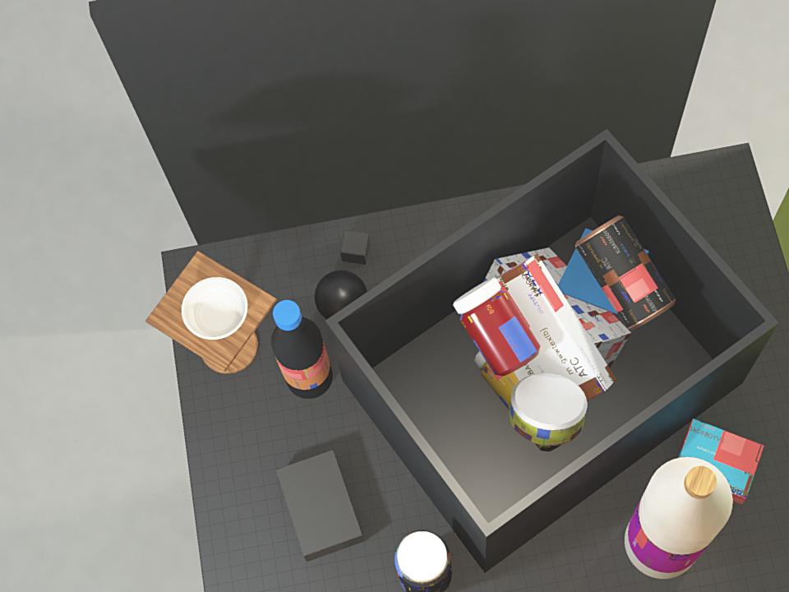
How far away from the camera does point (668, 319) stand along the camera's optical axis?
175.2 cm

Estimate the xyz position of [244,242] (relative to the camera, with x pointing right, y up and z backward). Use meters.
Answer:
(-0.198, 0.070, -1.825)

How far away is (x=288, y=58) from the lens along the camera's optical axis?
184.7 cm

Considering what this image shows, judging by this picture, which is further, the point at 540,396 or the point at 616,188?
the point at 616,188

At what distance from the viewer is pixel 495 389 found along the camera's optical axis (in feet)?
5.543

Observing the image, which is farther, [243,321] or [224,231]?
[224,231]

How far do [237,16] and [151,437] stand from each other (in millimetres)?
1116

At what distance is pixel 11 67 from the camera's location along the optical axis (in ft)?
9.631

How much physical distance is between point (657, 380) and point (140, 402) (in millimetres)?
1238

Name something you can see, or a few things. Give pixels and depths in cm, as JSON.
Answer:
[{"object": "box", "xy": [320, 506], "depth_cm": 165.3}]

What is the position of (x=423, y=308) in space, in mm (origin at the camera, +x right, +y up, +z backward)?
(36, -16, -1688)

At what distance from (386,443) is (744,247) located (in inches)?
20.79

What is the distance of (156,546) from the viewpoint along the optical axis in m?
2.547

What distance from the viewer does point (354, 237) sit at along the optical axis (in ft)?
5.854

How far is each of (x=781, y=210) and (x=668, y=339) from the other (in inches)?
18.17

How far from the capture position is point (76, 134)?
286.9 centimetres

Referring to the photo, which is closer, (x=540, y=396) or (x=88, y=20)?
(x=540, y=396)

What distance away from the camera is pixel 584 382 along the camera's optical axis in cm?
156.8
